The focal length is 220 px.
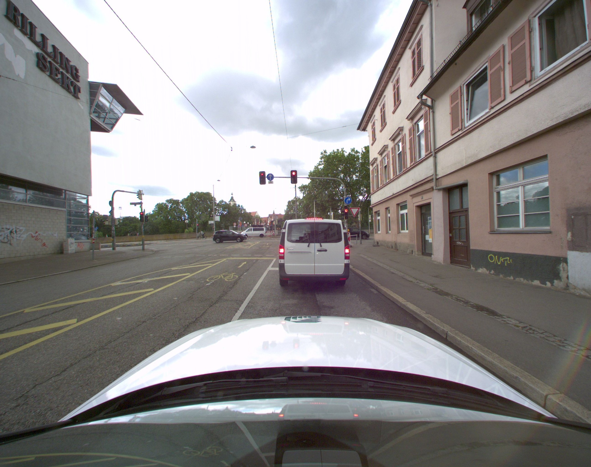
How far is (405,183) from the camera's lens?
12.4 metres

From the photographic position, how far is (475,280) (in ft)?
20.5

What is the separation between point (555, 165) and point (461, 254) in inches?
161

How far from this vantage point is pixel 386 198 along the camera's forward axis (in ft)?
50.2

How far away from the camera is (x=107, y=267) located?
1056 cm

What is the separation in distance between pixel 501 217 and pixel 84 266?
17.7 m

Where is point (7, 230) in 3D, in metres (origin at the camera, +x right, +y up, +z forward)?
(-16.90, 0.08, 12.78)

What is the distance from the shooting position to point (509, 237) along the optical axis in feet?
20.4

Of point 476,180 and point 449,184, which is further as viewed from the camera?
point 449,184

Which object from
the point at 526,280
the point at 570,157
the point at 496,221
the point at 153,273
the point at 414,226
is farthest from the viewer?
the point at 414,226

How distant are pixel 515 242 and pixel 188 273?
10305 millimetres

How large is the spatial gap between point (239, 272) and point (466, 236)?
8.52 m

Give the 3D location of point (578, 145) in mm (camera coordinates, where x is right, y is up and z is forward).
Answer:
(5824, 1786, 4617)

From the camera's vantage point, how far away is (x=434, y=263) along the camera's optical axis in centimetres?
898

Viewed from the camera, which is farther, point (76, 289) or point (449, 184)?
point (449, 184)

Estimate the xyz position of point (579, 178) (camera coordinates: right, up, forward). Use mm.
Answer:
(5863, 1107, 4638)

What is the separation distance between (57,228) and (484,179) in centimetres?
2526

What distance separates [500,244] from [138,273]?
1231 cm

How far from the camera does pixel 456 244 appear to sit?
867 centimetres

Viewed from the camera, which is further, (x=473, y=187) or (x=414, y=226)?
(x=414, y=226)

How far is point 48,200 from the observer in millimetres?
15476

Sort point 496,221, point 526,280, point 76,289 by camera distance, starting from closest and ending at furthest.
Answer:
1. point 526,280
2. point 76,289
3. point 496,221

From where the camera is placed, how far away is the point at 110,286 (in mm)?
6435
